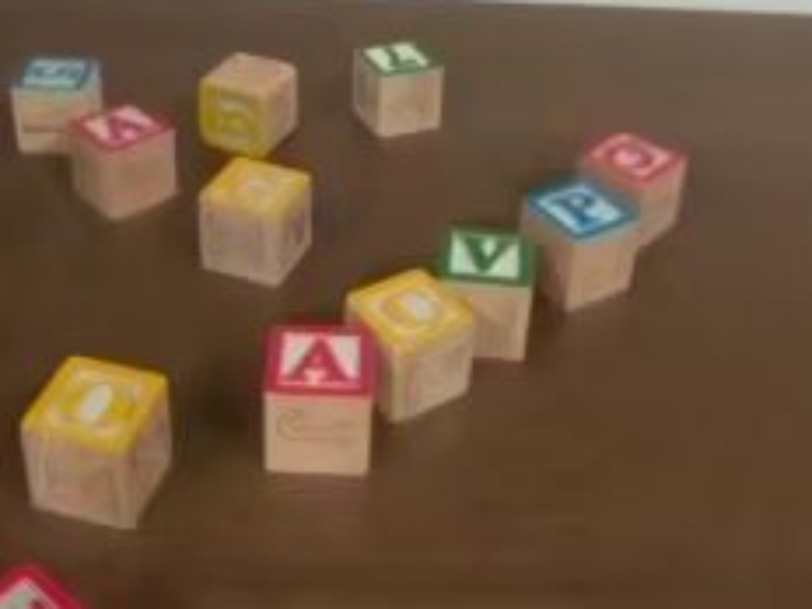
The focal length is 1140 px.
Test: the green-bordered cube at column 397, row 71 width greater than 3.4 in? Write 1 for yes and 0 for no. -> 0
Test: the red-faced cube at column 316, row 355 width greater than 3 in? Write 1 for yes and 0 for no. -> 0
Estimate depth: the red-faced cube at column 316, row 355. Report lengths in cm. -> Around 32.5 cm
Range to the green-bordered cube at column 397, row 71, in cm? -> Around 48.1 cm
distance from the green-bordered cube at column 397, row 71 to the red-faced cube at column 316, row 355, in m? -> Around 0.183 m
